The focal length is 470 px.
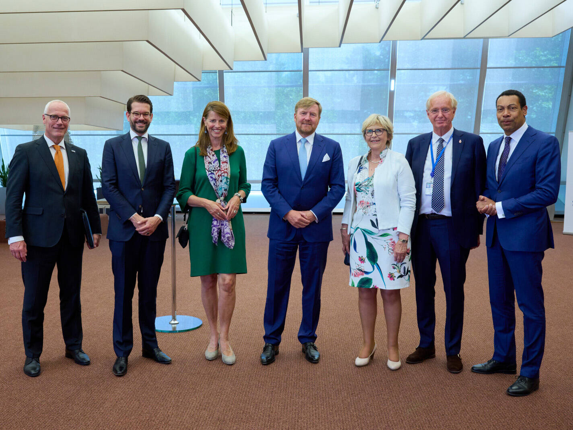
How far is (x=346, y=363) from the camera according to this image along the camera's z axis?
326 centimetres

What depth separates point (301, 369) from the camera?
315 centimetres

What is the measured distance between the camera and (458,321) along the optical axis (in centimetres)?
318

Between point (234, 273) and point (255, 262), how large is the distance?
3.45 metres

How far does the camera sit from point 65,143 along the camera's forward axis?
3185mm

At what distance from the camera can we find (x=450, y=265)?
10.1ft

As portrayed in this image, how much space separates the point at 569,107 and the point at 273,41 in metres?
8.10

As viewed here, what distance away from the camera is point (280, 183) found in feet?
10.8

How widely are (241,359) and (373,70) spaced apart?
10.6 metres

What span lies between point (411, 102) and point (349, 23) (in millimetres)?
4589

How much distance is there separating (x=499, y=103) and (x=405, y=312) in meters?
2.24

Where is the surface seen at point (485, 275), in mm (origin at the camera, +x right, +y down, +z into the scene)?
(2488, 758, 5978)

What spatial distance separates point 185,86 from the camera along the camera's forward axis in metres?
12.9

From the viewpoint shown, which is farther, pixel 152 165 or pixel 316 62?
pixel 316 62

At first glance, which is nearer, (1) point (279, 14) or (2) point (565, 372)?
(2) point (565, 372)

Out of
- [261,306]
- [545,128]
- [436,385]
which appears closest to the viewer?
[436,385]

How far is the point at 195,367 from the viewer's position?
316 cm

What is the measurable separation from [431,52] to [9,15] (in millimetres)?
9737

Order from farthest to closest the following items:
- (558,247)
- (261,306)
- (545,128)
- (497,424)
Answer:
(545,128) → (558,247) → (261,306) → (497,424)

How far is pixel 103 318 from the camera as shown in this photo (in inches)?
165

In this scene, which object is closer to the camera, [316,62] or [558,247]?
[558,247]

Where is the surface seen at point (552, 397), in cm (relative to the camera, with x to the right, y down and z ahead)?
(154, 106, 277)

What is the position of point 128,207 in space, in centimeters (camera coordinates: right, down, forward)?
(-100, -5, 297)
